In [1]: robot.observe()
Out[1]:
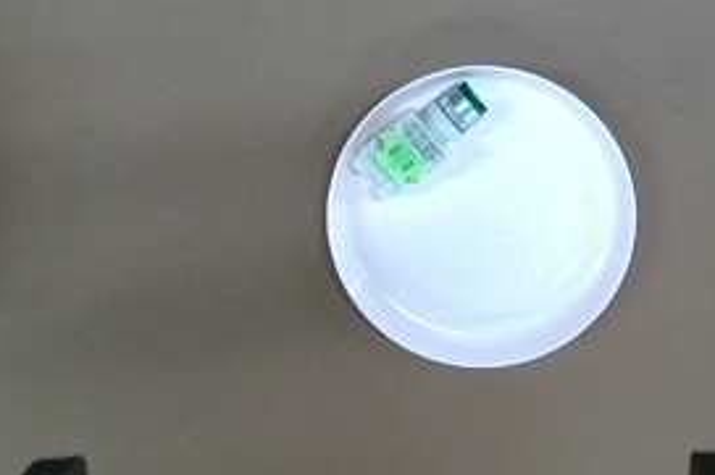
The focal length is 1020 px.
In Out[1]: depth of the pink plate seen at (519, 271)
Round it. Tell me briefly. 63 cm, roughly.
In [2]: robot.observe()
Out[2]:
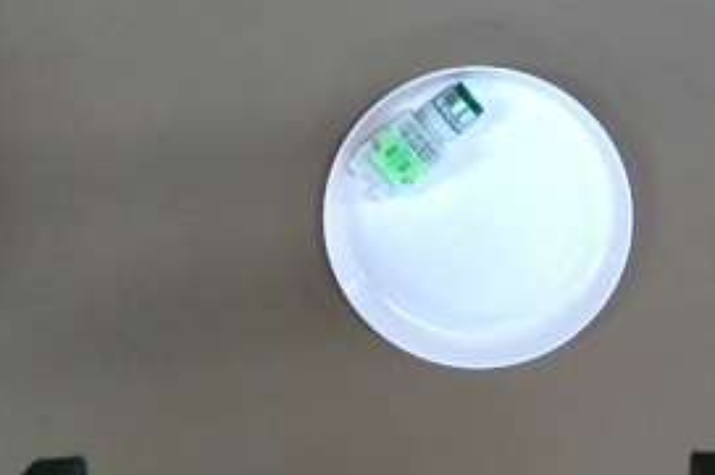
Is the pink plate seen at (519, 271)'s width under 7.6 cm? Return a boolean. False
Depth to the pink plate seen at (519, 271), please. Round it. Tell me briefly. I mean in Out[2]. 62 cm, roughly.
